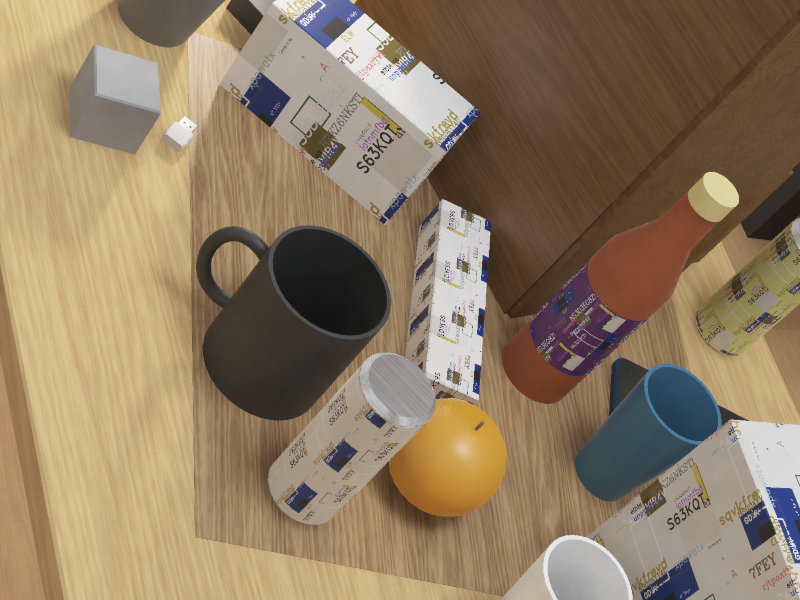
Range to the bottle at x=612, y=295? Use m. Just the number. 1.20
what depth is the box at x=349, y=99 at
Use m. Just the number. 1.26
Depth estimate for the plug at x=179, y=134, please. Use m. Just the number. 1.24
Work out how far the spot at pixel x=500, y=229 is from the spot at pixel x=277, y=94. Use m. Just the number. 0.20
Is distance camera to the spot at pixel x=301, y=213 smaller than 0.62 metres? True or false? False.
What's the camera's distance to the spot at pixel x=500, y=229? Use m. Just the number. 1.31
